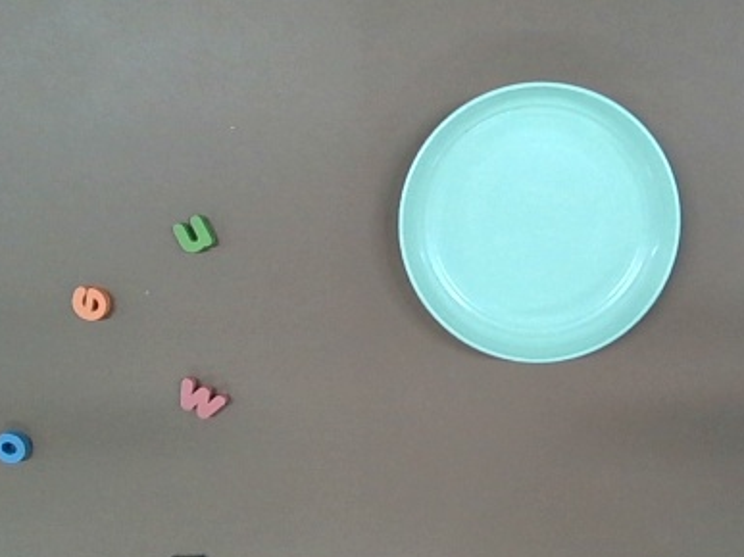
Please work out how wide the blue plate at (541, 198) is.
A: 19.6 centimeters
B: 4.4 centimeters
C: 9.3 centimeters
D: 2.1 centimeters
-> A: 19.6 centimeters
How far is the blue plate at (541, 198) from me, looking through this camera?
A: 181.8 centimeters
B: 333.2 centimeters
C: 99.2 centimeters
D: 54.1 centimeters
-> D: 54.1 centimeters
